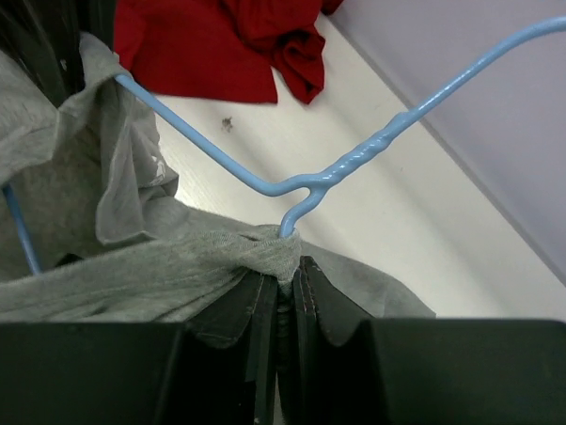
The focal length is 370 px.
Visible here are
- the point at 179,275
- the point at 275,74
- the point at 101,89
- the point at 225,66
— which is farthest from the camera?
the point at 275,74

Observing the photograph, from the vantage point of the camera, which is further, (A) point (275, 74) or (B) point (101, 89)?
(A) point (275, 74)

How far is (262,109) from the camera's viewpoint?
46.9cm

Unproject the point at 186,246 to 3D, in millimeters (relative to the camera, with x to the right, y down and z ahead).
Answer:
(-34, 12, 131)

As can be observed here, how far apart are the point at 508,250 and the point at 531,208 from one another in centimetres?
7.7

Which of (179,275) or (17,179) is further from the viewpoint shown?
(17,179)

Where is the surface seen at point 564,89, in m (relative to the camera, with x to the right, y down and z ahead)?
(0.330, -0.144, 0.427)

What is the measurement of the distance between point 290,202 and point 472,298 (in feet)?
0.868

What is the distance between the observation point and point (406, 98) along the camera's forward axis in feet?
1.851

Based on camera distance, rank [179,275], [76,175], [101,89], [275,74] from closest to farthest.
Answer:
[179,275]
[101,89]
[76,175]
[275,74]

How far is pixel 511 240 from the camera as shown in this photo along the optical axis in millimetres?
527

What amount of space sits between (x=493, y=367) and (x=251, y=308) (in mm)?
63

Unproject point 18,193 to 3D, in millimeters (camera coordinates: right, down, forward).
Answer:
(-121, -9, 168)

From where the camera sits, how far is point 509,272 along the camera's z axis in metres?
0.502

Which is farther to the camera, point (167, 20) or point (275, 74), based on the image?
point (275, 74)

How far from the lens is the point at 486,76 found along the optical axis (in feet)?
1.568

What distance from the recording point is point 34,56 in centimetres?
15.1

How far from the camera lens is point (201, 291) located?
0.136 meters

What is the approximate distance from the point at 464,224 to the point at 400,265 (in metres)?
0.131

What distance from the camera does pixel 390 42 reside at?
1.794 feet

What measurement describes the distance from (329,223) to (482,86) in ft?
0.930

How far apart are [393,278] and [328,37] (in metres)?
0.369

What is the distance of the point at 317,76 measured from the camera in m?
0.484
